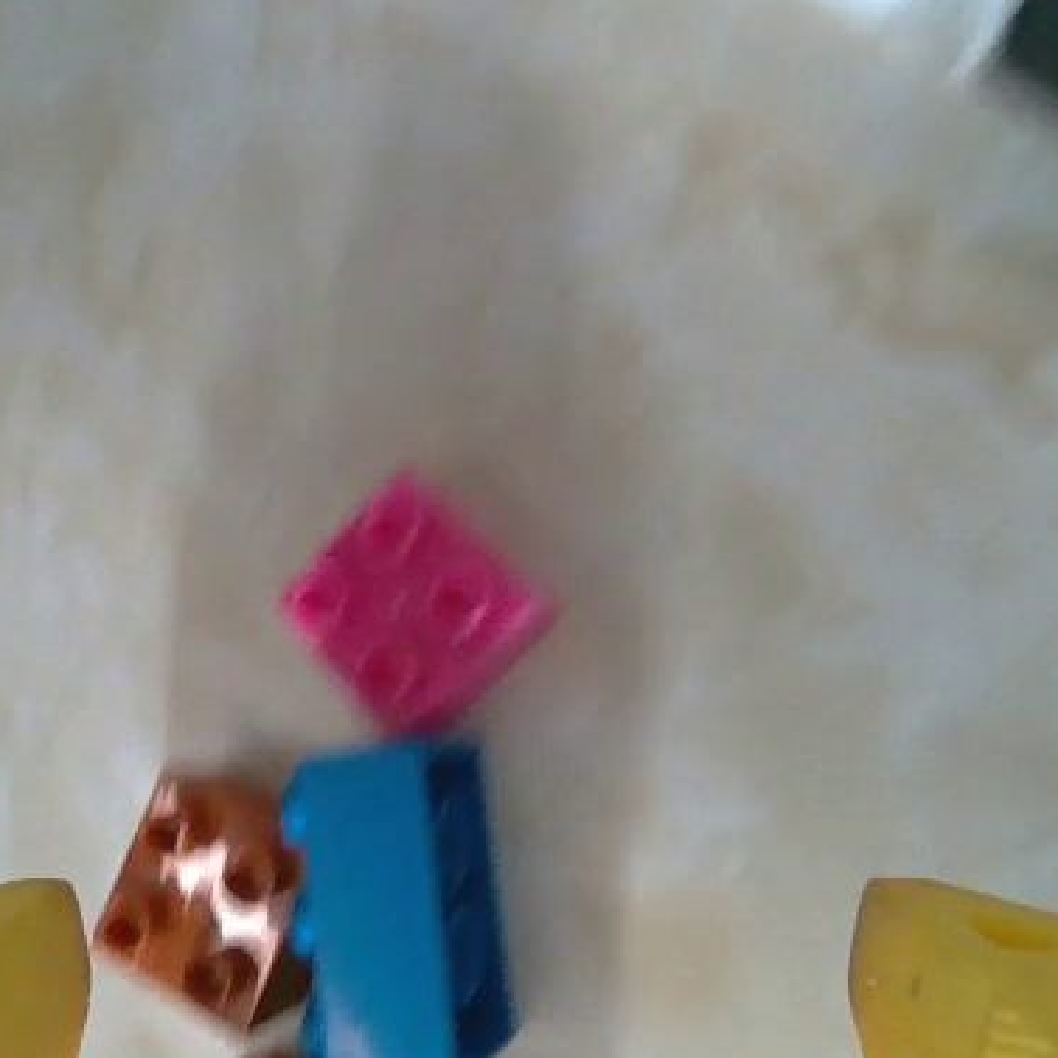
Query: If this photo were mirrored top-to-bottom, would the pink lego at (416, 613) appear on the right or left of the studs-up orange-brown brick at (197, 913)?
Result: Right
Query: Suppose a calibration error shifted a marker from the pink lego at (416, 613) to the studs-up orange-brown brick at (197, 913). In which direction is the shift, right or left?
Result: Left
Query: If you pan a magnifier upward starting at the photo's bottom edge, which of the pink lego at (416, 613) or the studs-up orange-brown brick at (197, 913) does it pass over first?
Result: The studs-up orange-brown brick
